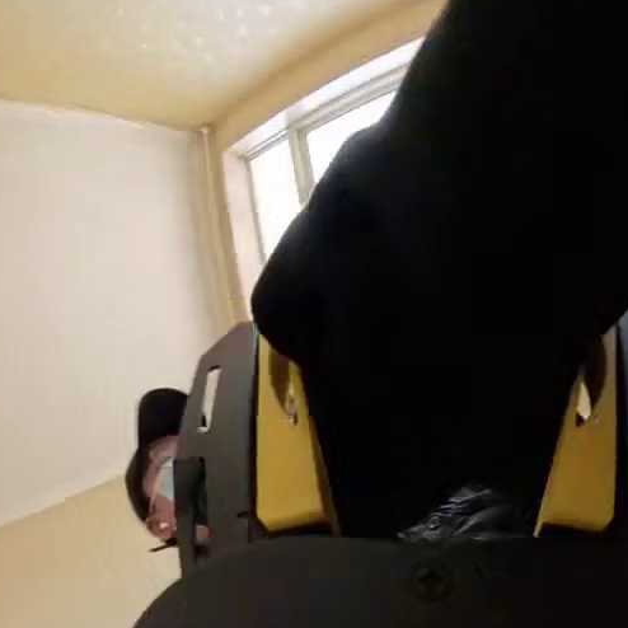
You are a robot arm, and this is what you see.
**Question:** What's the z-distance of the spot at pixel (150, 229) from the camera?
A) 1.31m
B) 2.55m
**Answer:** B

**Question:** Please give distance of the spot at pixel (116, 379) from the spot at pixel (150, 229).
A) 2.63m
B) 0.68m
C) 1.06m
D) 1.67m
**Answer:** C

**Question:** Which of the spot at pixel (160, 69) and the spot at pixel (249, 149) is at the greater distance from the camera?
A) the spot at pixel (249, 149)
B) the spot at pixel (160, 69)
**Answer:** A

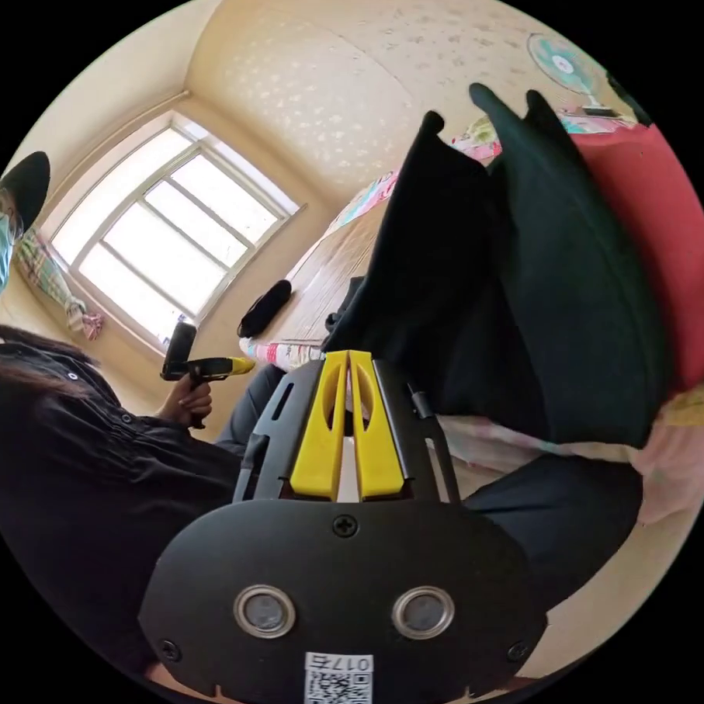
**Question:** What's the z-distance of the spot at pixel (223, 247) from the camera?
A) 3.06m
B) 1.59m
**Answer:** B

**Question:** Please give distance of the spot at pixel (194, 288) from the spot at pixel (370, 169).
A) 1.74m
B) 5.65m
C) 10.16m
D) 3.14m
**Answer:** A

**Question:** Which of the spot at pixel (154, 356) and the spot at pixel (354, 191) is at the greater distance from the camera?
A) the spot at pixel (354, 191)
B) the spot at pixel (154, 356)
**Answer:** A

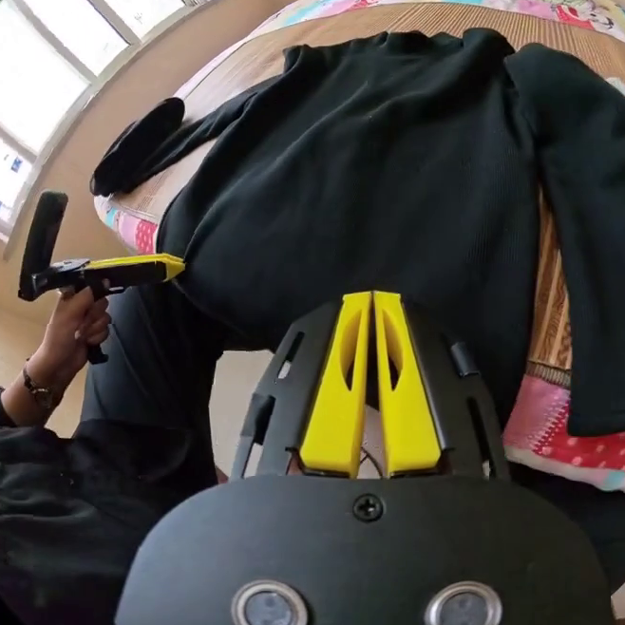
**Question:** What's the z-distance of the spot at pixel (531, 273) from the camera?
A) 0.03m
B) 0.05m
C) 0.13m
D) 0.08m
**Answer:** C

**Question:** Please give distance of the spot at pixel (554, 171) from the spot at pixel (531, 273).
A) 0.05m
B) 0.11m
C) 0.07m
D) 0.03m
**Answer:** B

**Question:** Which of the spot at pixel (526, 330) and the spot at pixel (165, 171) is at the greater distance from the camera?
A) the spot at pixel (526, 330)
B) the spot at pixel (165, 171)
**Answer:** B

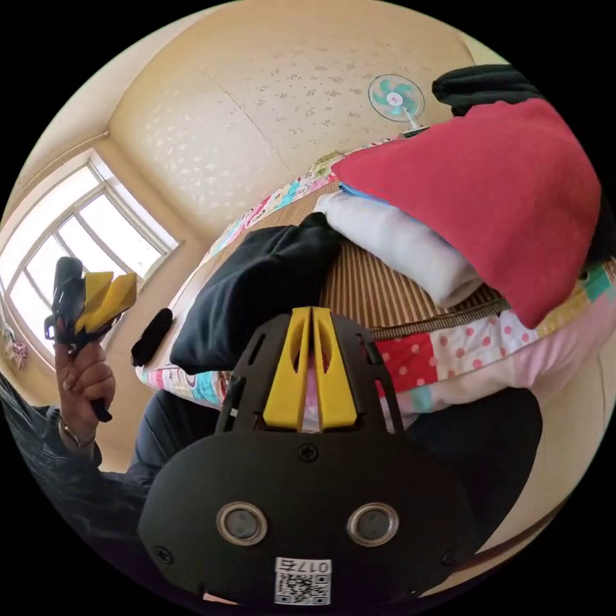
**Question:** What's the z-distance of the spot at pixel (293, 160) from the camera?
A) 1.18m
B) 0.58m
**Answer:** A

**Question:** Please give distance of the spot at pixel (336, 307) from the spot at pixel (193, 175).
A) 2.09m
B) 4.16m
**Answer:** A

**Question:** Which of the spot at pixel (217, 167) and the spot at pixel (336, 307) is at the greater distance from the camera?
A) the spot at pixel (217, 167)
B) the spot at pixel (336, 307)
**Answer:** A

